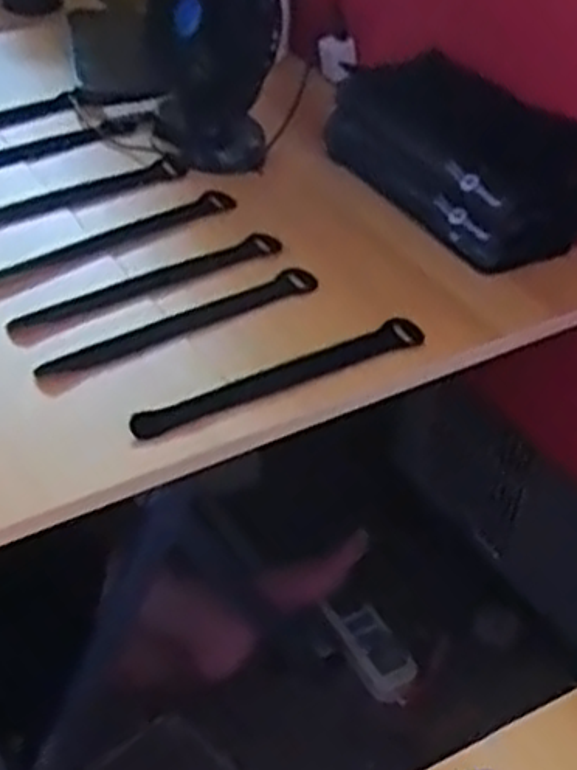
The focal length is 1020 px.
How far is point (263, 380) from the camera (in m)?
0.609
